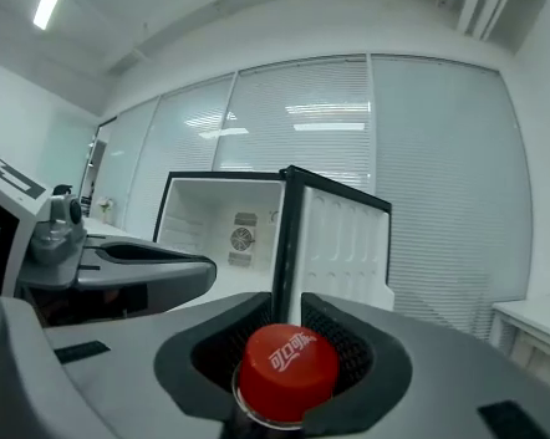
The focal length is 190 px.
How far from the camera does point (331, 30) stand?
41.60 inches

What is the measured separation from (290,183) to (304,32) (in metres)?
1.69

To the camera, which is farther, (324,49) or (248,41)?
(248,41)

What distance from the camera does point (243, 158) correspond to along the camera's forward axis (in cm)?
124.5

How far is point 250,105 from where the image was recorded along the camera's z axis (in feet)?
4.17

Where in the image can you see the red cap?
(286, 368)

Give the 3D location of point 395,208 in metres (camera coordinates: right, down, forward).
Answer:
(0.637, -0.049, 0.887)

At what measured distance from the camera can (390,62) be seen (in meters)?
0.90

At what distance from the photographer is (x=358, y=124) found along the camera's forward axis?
978mm

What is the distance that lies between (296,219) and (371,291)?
34.5 cm

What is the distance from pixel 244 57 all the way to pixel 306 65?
0.65 metres

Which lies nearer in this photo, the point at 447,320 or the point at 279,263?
the point at 279,263

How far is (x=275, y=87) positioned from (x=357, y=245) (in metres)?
1.30

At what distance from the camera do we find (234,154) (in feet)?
4.18

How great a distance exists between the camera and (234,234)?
2.297 feet

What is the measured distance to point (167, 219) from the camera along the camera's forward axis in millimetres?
557

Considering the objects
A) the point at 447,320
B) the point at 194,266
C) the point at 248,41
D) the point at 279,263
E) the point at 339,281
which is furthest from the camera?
the point at 248,41

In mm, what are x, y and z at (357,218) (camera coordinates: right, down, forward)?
(235, -1, 506)
